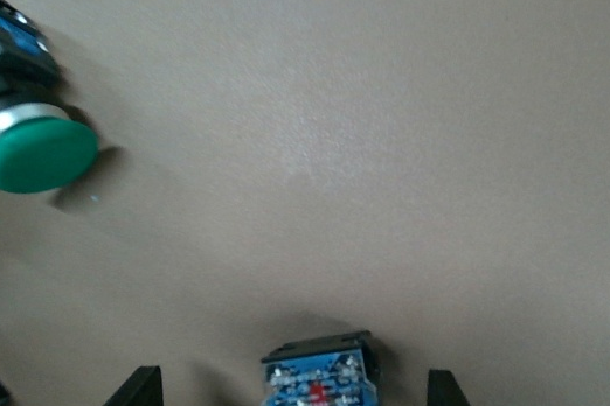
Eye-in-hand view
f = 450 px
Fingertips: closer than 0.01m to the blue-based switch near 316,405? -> No
